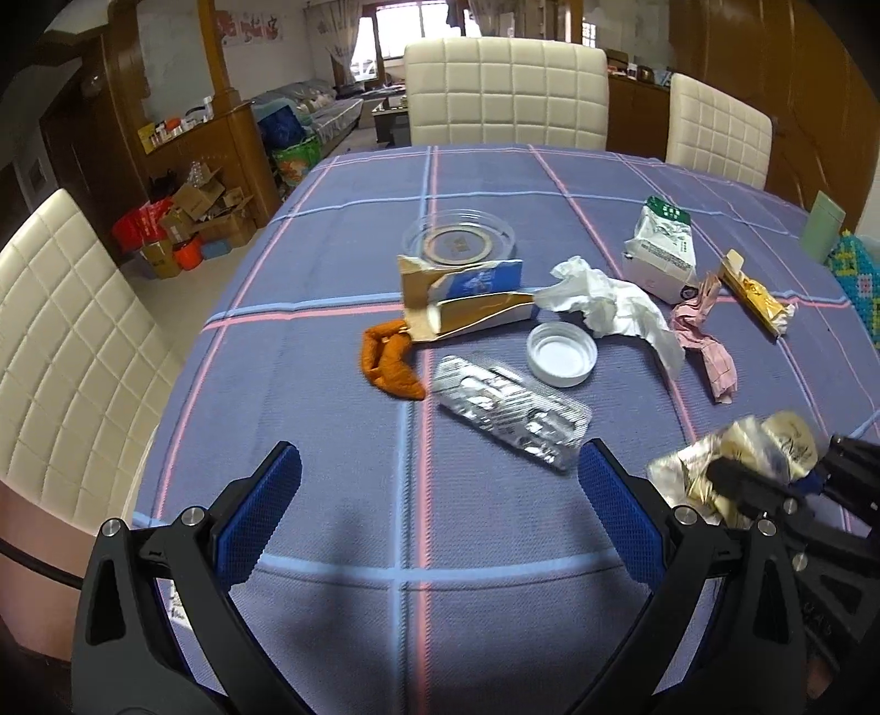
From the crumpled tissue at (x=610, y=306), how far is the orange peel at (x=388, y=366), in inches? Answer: 5.0in
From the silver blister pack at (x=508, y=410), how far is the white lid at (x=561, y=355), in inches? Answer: 2.3in
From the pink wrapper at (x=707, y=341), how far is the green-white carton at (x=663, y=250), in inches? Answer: 2.7in
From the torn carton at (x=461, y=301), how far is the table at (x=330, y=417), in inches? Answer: 3.7in
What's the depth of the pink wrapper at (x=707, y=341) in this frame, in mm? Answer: 162mm
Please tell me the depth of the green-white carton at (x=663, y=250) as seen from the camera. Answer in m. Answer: 0.187m
